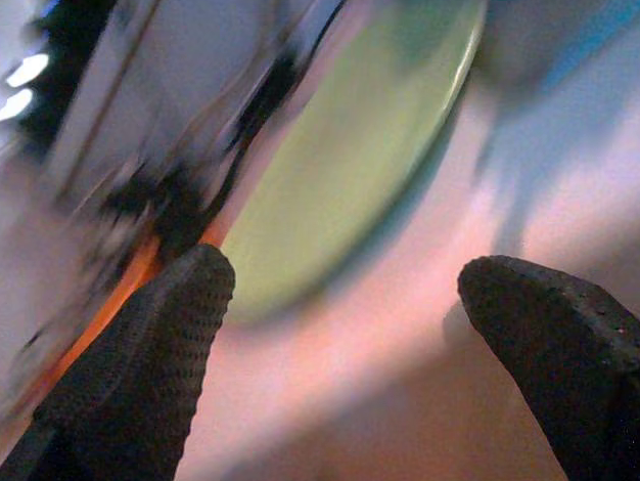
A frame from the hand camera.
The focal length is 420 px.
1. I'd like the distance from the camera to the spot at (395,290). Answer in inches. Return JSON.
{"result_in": 6.2}
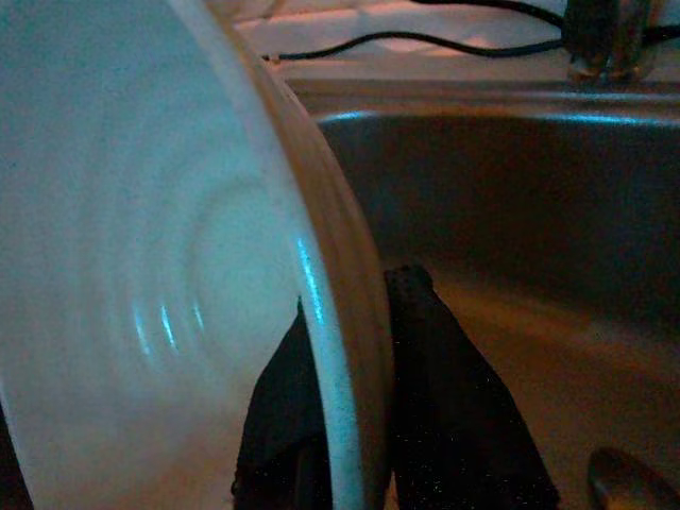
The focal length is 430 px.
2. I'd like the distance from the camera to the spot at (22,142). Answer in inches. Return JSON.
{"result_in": 5.1}
